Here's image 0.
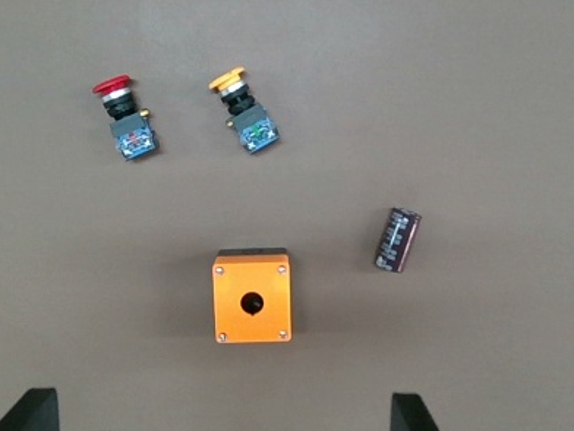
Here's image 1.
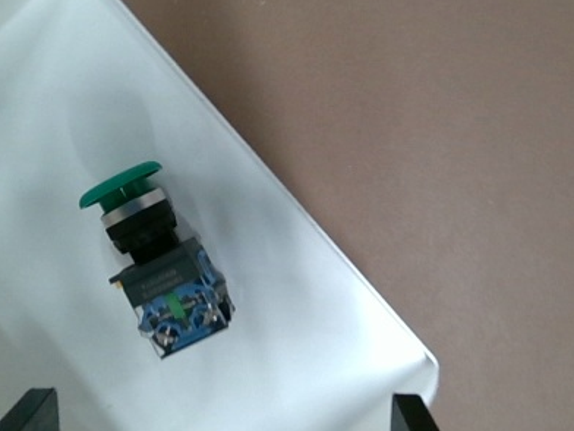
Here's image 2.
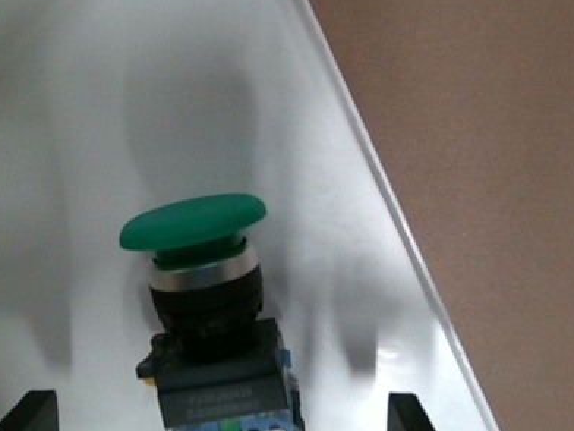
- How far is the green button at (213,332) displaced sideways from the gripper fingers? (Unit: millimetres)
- left: 3 mm
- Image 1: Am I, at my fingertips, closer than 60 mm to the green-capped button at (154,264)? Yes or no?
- no
